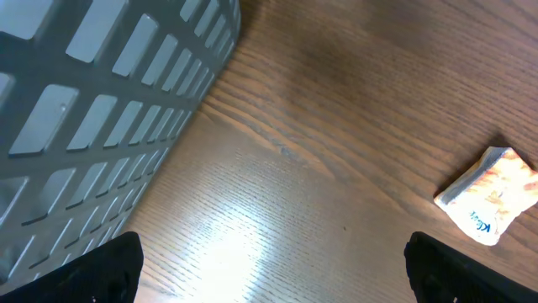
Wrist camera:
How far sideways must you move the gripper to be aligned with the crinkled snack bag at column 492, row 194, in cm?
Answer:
My estimate is 19cm right.
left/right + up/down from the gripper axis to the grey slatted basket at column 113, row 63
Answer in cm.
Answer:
It's 7cm left and 6cm up.
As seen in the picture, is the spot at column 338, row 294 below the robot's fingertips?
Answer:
Yes.
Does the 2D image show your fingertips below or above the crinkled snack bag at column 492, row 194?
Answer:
In the 2D image, the fingertips are below the crinkled snack bag at column 492, row 194.
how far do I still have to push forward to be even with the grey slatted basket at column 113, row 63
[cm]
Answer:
About 5cm along the axis.
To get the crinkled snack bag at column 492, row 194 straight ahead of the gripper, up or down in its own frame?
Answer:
You'd move down.
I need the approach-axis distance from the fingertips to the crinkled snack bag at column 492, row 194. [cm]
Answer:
I'd say 12cm.
